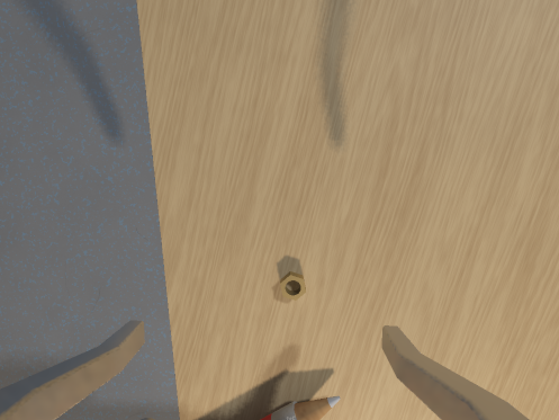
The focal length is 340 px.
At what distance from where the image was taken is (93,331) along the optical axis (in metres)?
0.20

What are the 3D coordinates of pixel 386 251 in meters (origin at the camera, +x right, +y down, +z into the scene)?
(0.058, 0.023, 0.187)

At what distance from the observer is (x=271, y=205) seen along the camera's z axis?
0.19 meters

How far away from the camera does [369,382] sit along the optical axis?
0.648 feet

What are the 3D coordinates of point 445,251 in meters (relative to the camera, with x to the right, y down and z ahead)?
(0.090, 0.023, 0.185)

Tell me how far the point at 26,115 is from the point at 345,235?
0.596 feet

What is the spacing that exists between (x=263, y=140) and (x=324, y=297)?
92 millimetres

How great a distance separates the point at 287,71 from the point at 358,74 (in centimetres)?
3.6

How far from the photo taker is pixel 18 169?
0.19 metres

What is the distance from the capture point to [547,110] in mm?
173

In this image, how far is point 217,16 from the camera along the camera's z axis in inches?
6.85

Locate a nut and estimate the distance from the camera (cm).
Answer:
(292, 293), 18.8 cm

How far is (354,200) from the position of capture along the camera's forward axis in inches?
7.23

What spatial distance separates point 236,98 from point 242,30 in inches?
1.28

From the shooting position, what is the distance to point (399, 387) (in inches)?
7.77
